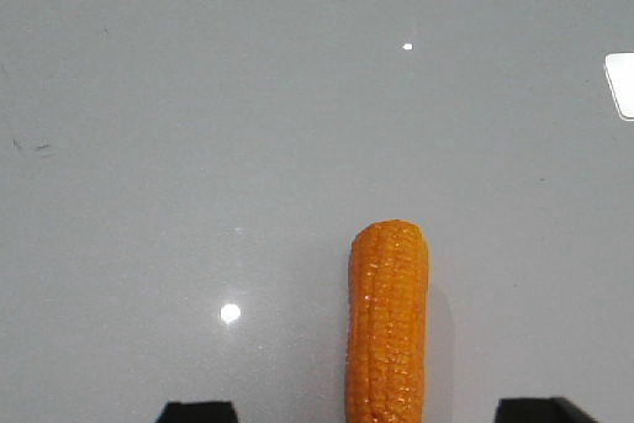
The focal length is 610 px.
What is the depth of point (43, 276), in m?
0.379
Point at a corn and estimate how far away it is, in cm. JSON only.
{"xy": [389, 344], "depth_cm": 29.3}
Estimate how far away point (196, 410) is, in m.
0.104
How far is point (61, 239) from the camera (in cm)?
39.3
